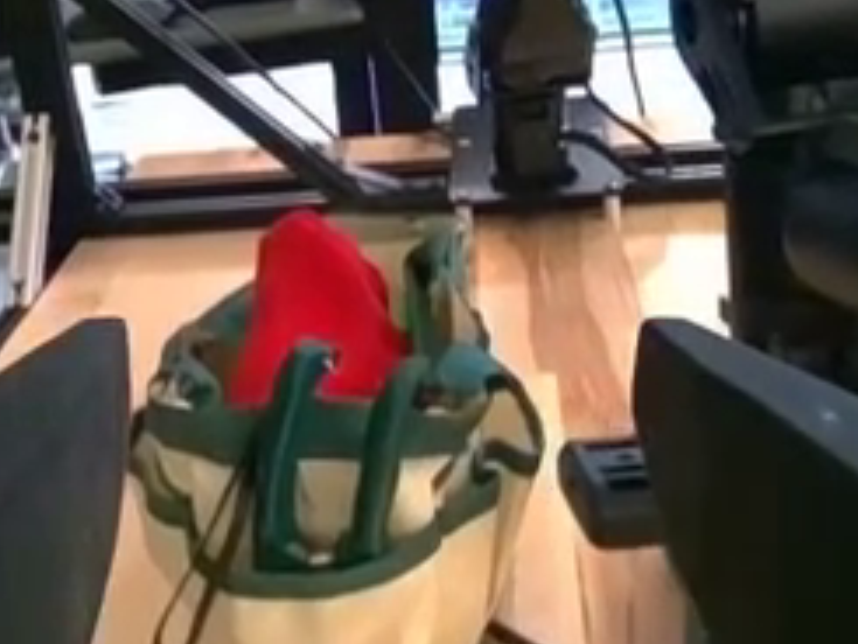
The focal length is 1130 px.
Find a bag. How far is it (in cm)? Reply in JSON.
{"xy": [330, 509], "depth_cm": 36.7}
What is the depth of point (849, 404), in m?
0.083
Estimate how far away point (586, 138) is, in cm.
87.4
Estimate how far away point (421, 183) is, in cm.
88.1
